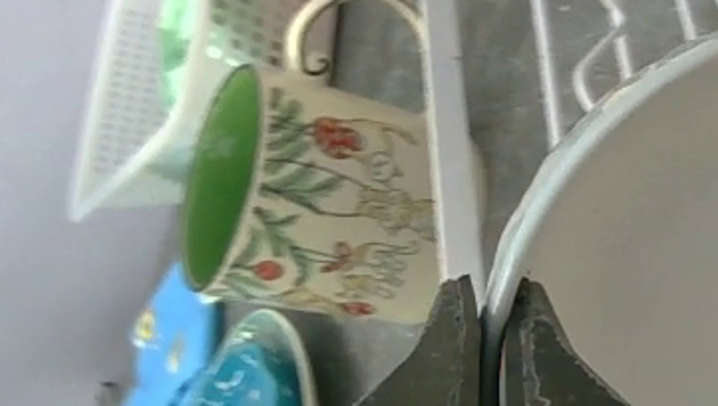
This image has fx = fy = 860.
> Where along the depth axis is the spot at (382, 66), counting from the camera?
52.9 centimetres
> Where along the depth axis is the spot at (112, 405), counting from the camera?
99.4 centimetres
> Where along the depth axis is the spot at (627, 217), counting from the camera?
15.2 centimetres
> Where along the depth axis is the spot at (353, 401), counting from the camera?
47.1 centimetres
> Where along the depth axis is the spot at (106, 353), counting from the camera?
102.4 centimetres
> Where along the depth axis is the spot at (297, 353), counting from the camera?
48.1 centimetres
